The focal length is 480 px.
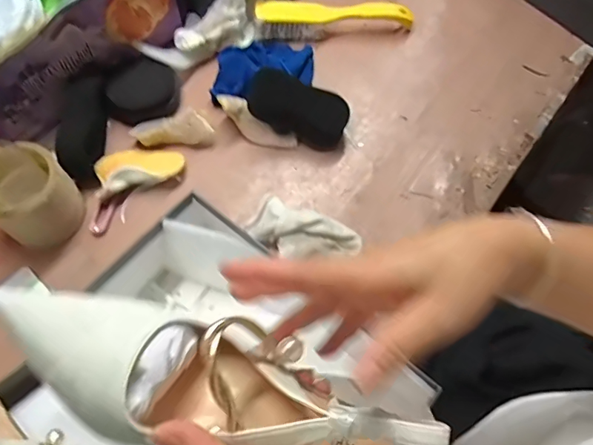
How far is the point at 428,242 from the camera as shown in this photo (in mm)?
261

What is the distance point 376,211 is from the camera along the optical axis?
56.5cm

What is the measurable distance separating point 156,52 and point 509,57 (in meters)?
0.49

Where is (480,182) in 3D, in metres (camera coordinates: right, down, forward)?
(0.227, -0.050, 0.581)

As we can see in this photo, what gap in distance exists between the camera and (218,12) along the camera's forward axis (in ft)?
2.07

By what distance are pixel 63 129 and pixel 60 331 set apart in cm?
35.8

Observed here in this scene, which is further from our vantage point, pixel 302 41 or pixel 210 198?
pixel 302 41

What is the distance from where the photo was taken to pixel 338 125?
595mm

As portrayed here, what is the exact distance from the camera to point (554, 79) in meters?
0.65

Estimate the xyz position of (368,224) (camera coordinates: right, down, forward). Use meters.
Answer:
(0.085, 0.002, 0.557)

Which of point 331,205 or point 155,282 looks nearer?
point 155,282

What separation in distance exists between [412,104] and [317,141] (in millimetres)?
146

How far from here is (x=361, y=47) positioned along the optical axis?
2.231 feet

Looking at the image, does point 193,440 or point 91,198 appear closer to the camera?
point 193,440

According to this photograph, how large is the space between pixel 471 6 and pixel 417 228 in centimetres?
40.3

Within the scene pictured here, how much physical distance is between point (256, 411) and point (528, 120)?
0.53 metres

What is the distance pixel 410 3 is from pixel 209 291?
0.53m

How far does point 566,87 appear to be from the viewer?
2.134 feet

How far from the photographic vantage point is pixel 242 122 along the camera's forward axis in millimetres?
587

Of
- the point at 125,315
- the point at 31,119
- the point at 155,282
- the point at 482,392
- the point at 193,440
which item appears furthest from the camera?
the point at 31,119

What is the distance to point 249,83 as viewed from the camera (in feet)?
1.91

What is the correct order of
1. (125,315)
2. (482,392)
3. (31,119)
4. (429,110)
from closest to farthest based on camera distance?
(125,315) → (482,392) → (31,119) → (429,110)

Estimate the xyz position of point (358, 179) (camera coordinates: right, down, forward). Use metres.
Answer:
(0.077, -0.054, 0.586)
